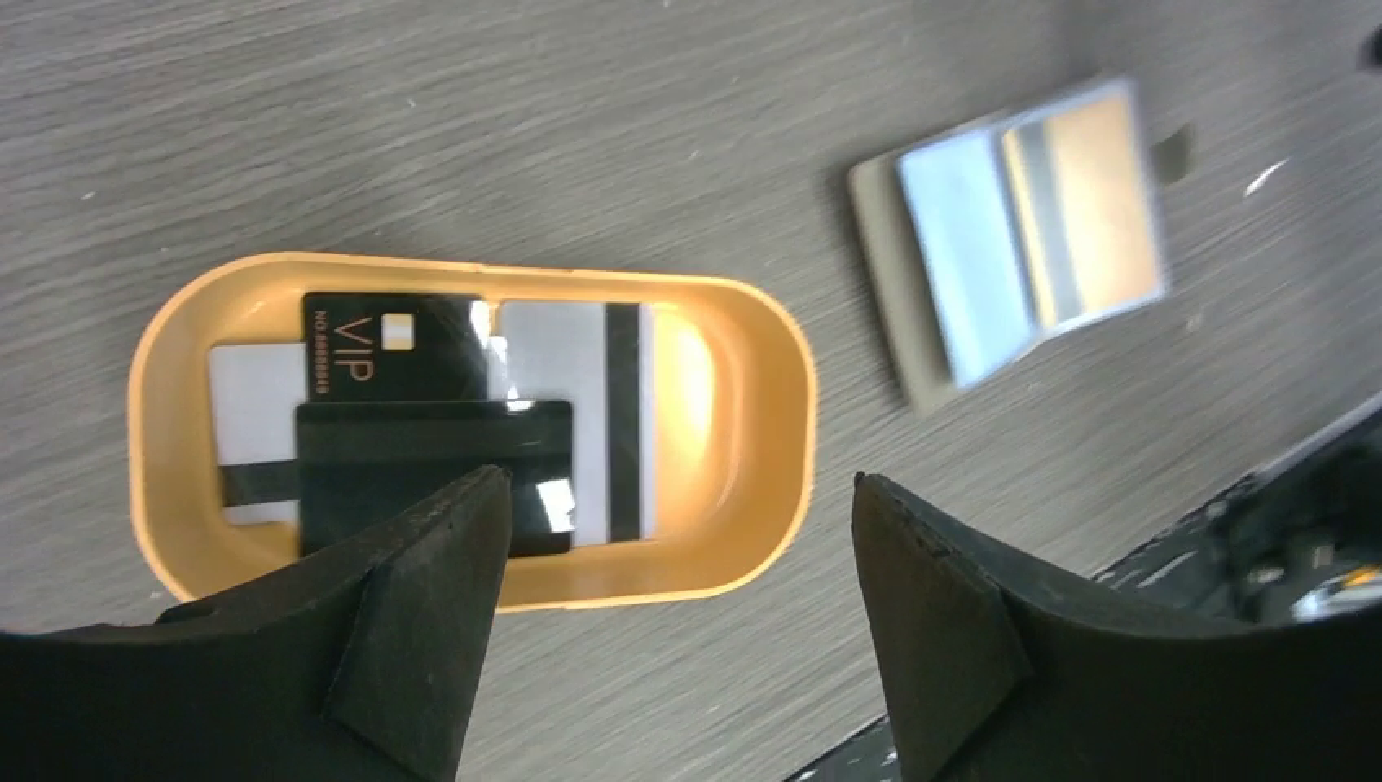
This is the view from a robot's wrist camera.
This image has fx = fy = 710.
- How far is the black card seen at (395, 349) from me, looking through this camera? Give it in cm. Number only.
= 22.0
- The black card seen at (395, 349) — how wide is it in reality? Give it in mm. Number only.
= 33
